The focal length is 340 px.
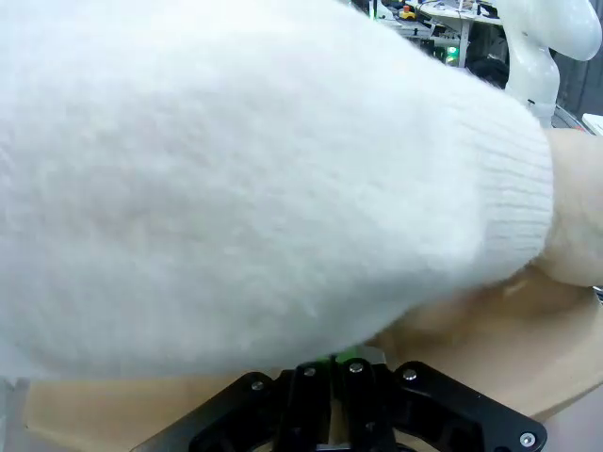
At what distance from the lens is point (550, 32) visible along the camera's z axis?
0.389 m

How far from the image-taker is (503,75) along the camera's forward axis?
1657 mm

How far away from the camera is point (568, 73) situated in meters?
2.359

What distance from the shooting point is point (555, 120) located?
2.591m

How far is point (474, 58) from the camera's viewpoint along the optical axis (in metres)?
1.831

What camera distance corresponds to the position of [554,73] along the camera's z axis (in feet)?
1.547

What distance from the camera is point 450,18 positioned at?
5.823 feet

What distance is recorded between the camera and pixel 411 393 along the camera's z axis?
0.291ft

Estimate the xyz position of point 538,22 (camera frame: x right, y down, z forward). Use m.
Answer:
(0.408, -0.358, 0.401)

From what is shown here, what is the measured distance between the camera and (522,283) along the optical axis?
179 mm
